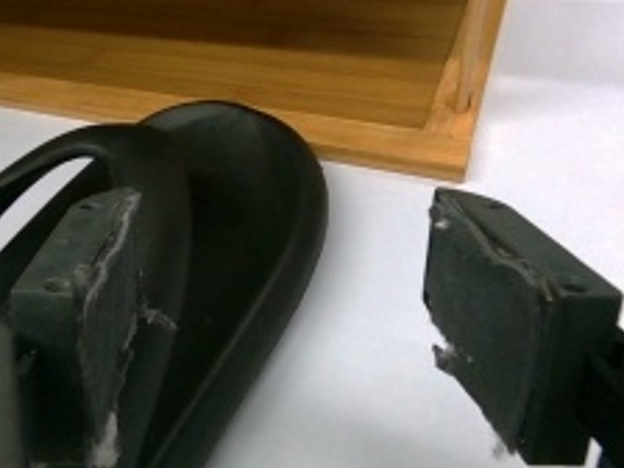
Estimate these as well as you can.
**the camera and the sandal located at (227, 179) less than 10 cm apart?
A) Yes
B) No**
B

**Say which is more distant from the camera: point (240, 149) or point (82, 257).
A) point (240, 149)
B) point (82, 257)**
A

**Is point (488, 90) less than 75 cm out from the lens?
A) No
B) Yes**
B

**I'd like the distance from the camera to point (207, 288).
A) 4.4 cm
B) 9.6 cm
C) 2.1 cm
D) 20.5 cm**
D

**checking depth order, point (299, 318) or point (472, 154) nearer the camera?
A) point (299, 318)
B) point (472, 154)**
A

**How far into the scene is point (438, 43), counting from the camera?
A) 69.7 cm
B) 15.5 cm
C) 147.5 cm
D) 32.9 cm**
D

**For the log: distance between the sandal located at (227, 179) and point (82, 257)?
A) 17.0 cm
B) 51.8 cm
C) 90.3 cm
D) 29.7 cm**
A

